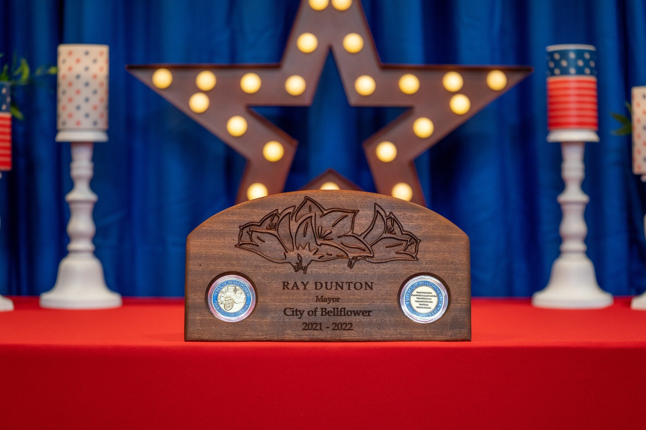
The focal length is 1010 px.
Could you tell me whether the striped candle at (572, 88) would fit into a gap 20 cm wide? yes
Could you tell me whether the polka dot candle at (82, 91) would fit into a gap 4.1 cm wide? no
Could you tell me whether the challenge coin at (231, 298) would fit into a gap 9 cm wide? yes
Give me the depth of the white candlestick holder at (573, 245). approximately 140.3 cm
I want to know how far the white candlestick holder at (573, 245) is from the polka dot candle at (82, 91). approximately 70.9 cm
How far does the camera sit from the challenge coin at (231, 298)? approximately 106.0 cm
